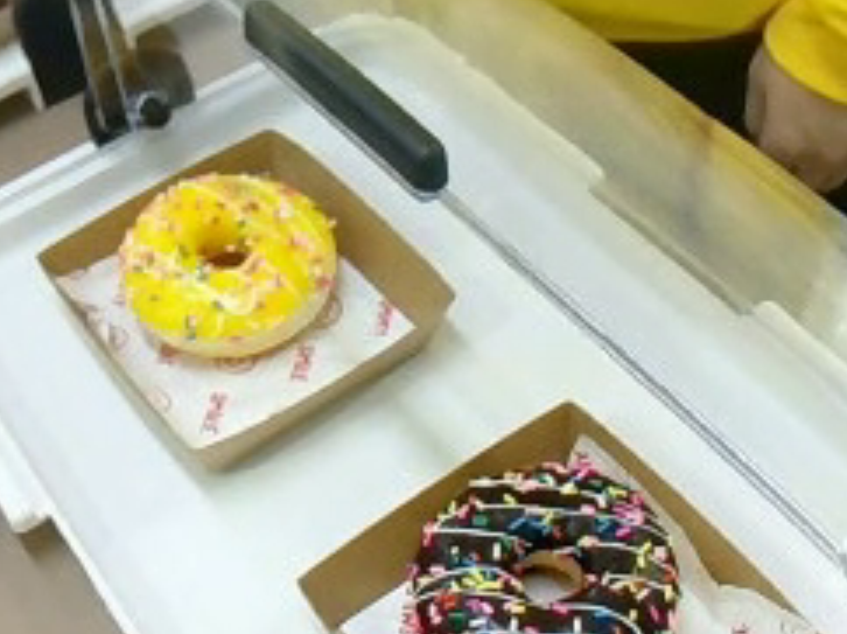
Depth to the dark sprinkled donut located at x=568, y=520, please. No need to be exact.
46 centimeters

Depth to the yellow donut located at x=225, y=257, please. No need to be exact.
57 centimeters

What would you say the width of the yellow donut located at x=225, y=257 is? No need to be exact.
9 centimeters

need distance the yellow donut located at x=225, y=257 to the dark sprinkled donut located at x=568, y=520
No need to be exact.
20 centimeters

